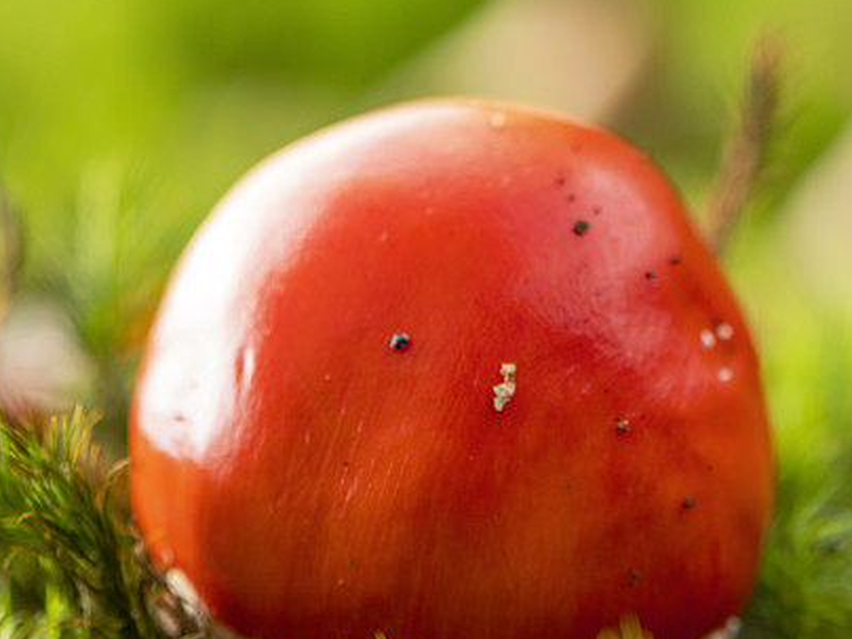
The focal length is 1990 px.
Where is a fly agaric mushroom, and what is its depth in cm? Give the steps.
Position in the image: (452, 403)
Opposite edges: (148, 346), (768, 467)
Size in the image = √((768 - 148)² + (467 - 346)²) = 632 px
Physical size ≈ 4.2 cm
Depth = focal length × physical size / size in the image = 1990 × 4.2 / 632 = 13.2 cm
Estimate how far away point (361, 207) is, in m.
0.132
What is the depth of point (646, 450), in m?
0.131
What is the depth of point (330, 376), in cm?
12.8
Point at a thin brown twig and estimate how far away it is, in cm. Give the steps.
Position in the image: (745, 142)
Opposite edges: (715, 252), (775, 39)
Size in the image = √((775 - 715)² + (252 - 39)²) = 221 px
Physical size ≈ 1.8 cm
Depth = focal length × physical size / size in the image = 1990 × 1.8 / 221 = 16.2 cm
